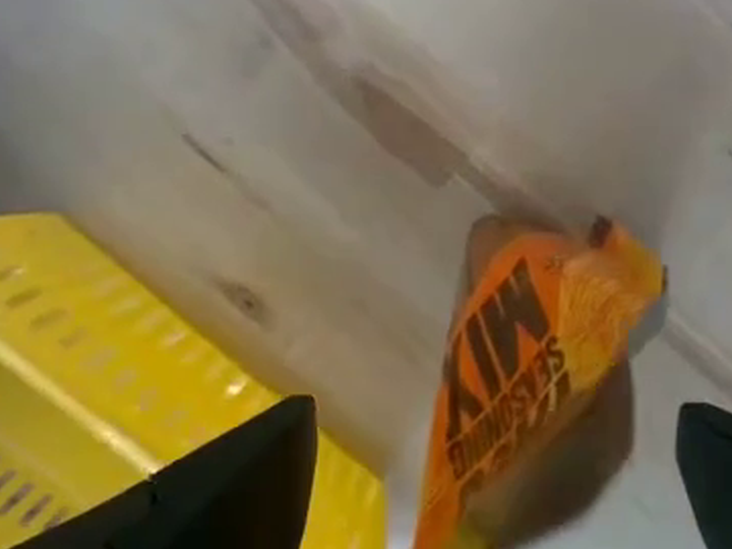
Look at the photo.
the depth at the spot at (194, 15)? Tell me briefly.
Close to 16.0 cm.
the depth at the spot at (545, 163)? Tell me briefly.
Close to 14.9 cm.
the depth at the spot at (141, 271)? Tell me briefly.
Close to 19.1 cm.
